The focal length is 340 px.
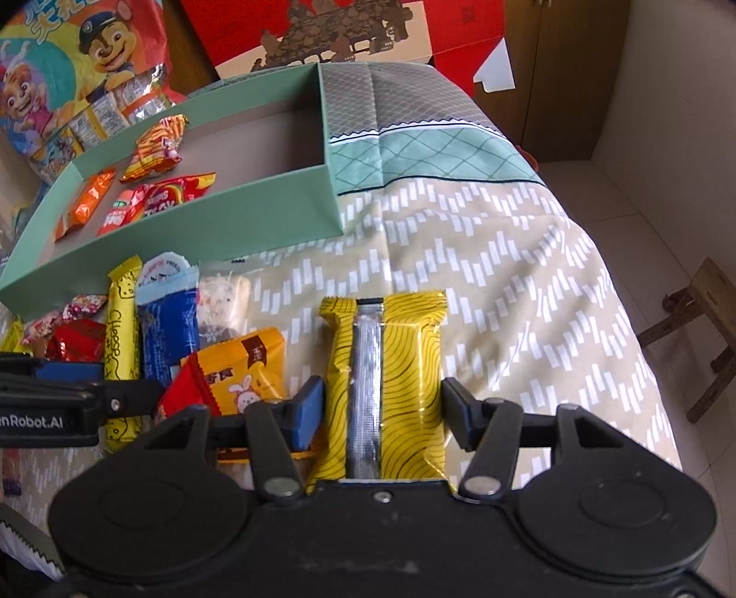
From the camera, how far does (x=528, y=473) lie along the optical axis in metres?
0.139

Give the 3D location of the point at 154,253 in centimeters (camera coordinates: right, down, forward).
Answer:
(-16.2, -3.6, 20.5)

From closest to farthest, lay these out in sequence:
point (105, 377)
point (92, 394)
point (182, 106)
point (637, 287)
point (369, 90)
1. point (92, 394)
2. point (105, 377)
3. point (182, 106)
4. point (369, 90)
5. point (637, 287)

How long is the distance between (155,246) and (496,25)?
2.258 ft

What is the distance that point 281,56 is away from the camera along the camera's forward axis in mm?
430

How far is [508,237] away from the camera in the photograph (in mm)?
214

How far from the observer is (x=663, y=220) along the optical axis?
847mm

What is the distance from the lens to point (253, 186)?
18.3cm

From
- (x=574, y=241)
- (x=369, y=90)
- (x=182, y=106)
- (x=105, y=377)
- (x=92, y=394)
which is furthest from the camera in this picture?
(x=369, y=90)

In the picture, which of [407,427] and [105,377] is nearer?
[407,427]

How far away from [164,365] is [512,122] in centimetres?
107.1

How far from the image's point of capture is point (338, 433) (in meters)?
0.118

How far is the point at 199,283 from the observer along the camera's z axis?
0.197 meters

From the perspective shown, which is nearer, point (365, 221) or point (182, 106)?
point (365, 221)

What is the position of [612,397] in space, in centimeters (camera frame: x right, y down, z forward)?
(13.0, 5.2, 15.5)

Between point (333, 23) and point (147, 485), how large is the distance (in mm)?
595

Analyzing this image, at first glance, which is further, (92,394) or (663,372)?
(663,372)

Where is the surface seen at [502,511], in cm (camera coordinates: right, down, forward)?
(2.1, 3.6, 4.9)

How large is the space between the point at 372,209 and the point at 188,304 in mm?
136

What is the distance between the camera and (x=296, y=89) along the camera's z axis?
1.094ft

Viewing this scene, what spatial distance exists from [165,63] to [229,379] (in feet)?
1.665

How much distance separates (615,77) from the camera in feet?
2.482

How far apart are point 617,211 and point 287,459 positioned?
1244mm
